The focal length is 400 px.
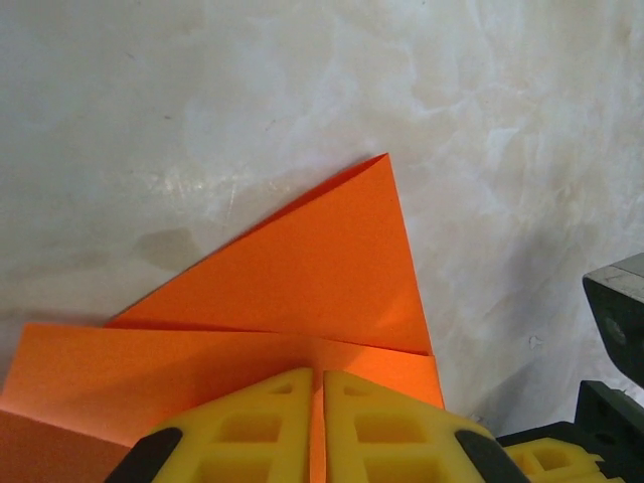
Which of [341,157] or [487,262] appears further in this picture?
[487,262]

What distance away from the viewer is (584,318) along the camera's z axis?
22.6 centimetres

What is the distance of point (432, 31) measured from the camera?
101 millimetres

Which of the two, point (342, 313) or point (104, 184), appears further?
point (342, 313)

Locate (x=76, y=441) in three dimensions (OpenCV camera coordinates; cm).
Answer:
(-3.8, 3.1, 6.3)

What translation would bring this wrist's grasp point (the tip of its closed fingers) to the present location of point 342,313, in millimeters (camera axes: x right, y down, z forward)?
(6, -18, 1)

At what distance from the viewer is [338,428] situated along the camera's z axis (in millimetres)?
65

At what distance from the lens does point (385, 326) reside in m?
0.10

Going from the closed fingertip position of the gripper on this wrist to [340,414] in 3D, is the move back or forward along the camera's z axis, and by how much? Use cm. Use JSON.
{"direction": "back", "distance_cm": 2.4}

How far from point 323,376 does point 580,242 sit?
0.18m

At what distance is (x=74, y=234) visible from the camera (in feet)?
0.20

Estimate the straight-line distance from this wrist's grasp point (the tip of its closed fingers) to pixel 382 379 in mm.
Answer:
22

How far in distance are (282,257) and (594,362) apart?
10.52 inches

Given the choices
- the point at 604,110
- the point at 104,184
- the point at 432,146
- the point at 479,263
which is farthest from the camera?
the point at 604,110

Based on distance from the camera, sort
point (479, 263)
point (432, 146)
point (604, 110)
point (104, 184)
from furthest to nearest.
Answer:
point (604, 110) → point (479, 263) → point (432, 146) → point (104, 184)

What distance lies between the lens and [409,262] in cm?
10.6

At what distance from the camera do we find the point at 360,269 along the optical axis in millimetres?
96

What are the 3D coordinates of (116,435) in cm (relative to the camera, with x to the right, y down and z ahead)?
(-3.4, 3.2, 6.6)

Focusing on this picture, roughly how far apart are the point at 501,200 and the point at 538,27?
0.06 m

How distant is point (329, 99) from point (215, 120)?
27mm

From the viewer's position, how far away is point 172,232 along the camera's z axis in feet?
0.23

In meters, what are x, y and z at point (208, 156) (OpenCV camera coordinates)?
(-0.019, -0.016, 0.070)

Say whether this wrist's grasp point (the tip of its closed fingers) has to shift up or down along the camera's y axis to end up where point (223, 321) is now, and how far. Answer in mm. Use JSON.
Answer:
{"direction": "up", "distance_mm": 20}

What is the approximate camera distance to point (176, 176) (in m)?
0.07

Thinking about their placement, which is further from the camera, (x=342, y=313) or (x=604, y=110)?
(x=604, y=110)

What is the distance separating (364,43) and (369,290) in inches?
2.26

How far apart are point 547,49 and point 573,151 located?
5.2cm
